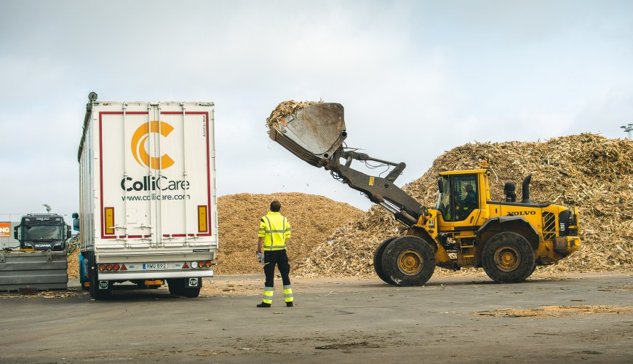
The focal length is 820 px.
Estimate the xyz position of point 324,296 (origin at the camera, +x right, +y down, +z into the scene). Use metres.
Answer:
(0.17, 2.54, 18.19)

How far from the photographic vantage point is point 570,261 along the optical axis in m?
27.4

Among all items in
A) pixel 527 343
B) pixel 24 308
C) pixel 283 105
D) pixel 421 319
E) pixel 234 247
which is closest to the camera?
pixel 527 343

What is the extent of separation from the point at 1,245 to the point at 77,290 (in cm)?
3851

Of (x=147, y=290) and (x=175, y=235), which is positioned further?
(x=147, y=290)

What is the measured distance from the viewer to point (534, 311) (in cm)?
1327

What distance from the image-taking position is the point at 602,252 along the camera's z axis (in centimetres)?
2788

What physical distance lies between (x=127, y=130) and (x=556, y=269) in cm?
1595

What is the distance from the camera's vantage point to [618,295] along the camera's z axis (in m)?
16.4

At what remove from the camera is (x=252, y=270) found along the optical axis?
34.0 m

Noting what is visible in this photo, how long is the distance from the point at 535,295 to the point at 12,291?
13.6 meters

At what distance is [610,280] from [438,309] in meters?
9.68

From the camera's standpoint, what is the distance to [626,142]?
36281 millimetres

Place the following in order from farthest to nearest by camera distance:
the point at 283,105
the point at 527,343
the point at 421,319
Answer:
the point at 283,105, the point at 421,319, the point at 527,343

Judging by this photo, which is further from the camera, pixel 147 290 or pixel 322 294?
pixel 147 290

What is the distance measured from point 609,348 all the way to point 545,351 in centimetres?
75

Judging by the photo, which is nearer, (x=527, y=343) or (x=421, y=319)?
(x=527, y=343)

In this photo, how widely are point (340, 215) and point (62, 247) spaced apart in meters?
14.4

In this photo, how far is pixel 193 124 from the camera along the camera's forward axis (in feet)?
57.4

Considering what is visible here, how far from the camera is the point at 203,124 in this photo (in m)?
17.5

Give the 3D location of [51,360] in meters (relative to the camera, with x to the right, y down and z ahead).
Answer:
(-2.79, 1.88, 8.63)

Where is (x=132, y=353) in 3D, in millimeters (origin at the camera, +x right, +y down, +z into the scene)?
(-2041, 1896, 9086)

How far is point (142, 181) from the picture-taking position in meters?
17.2
